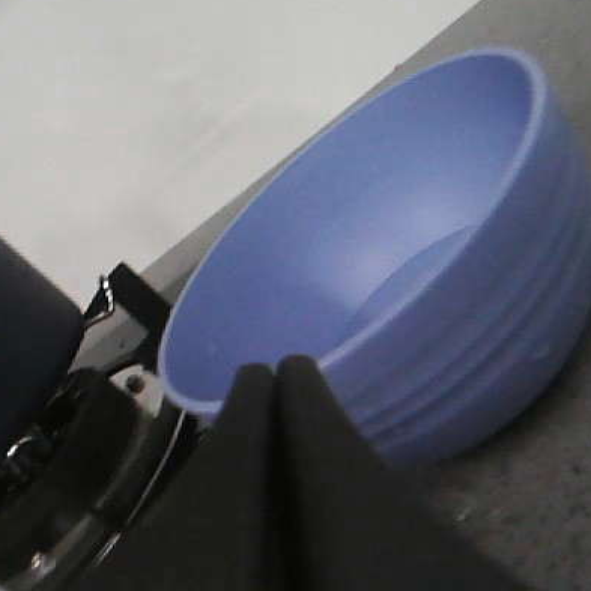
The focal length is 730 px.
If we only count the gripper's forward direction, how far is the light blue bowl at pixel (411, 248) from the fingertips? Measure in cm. Approx. 17 centimetres
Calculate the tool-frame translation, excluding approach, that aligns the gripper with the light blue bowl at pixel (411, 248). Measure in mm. 55 millimetres to the right / 46 millimetres down
